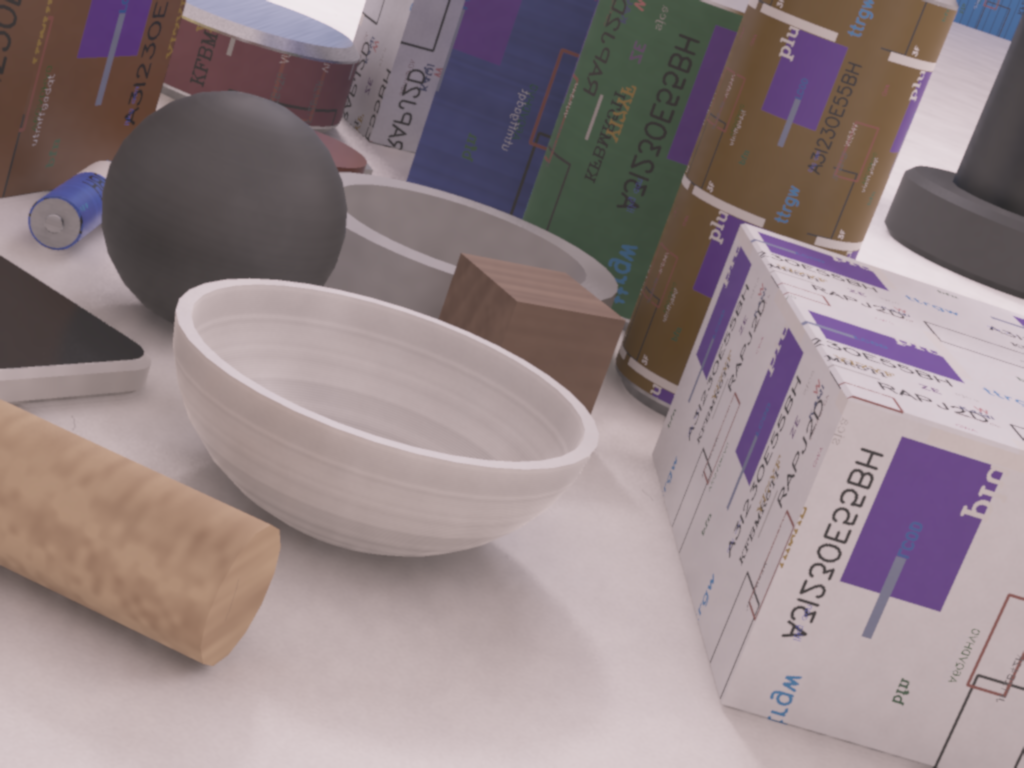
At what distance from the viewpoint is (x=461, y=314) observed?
466 millimetres

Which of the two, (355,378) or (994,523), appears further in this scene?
(355,378)

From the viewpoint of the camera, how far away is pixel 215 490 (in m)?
0.364

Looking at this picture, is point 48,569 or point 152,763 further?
point 48,569

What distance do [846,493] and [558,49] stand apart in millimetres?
337

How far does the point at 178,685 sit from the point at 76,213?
0.678 feet

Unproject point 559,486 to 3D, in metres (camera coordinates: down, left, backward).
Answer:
(0.020, -0.009, -0.351)

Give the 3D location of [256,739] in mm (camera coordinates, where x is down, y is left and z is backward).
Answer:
(55, 39, -282)

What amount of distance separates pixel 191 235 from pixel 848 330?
0.487 ft

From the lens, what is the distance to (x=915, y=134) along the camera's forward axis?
143.7 centimetres

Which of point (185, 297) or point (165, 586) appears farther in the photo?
point (185, 297)

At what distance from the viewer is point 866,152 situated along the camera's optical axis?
48.5cm

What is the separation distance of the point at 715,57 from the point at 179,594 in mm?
319

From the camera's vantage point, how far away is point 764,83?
483 millimetres

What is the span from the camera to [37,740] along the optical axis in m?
0.262

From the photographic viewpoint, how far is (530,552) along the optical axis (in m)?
0.388

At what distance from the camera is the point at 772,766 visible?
33.2cm
